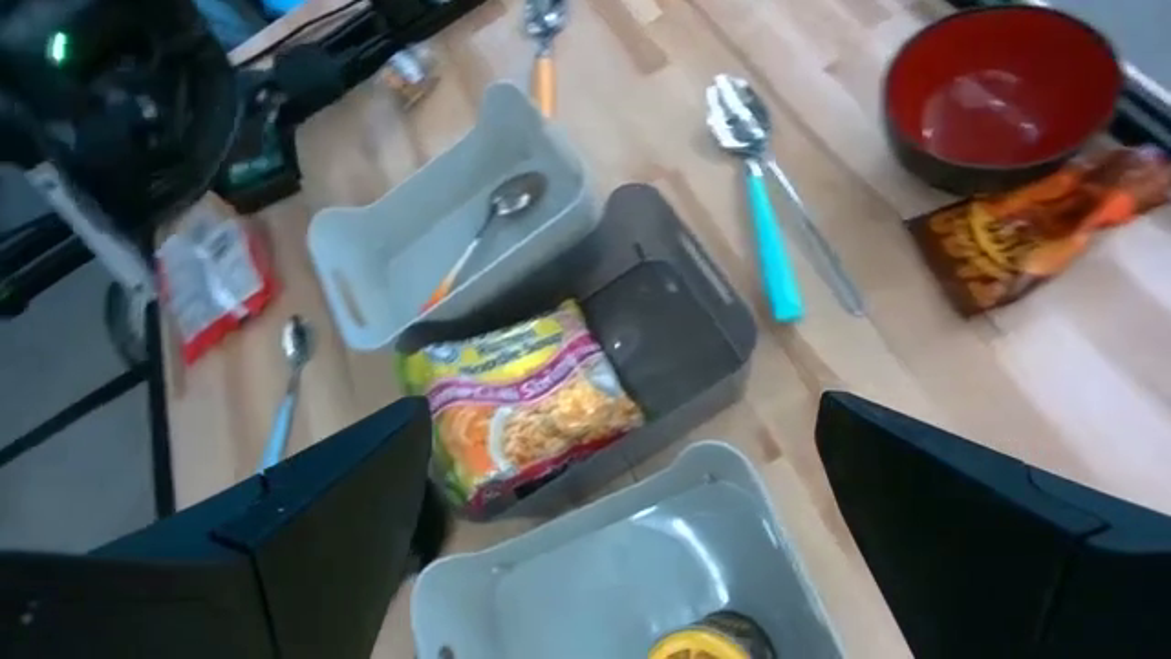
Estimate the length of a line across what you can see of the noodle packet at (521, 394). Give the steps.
Real size ~ 9.7 cm
Edges: (499, 330), (550, 479)
Size in pixels = sqrt((550 - 499)**2 + (479 - 330)**2) = 157 px
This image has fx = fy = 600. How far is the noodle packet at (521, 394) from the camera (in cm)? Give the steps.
Depth = focal length * real size / size in pixels = 600 * 9.7 / 157 = 37.1 cm
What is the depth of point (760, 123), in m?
0.427
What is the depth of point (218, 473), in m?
0.491
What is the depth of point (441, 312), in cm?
38.5
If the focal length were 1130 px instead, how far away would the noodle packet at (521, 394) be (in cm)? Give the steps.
Depth = focal length * real size / size in pixels = 1130 * 9.7 / 157 = 69.8 cm
